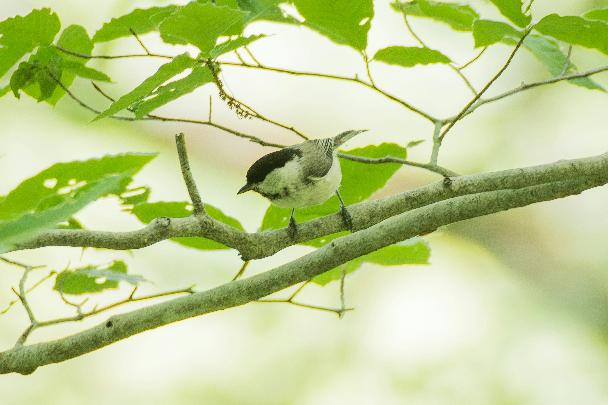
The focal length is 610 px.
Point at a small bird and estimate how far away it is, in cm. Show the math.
Location: (301, 175)
Edges: (236, 193), (368, 129)
Span in pixels = √((368 − 236)² + (193 − 129)²) = 147 px
Actual span ≈ 11.0 cm
Distance from the camera = focal length × actual span ÷ span in pixels = 610 × 11.0 ÷ 147 = 45.6 cm
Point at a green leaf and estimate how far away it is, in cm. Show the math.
Location: (349, 189)
Edges: (260, 229), (405, 148)
Span in pixels = √((405 − 260)² + (229 − 148)²) = 166 px
Actual span ≈ 11.0 cm
Distance from the camera = focal length × actual span ÷ span in pixels = 610 × 11.0 ÷ 166 = 40.4 cm
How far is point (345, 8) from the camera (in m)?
0.310
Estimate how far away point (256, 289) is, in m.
0.355
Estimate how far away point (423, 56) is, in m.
0.333
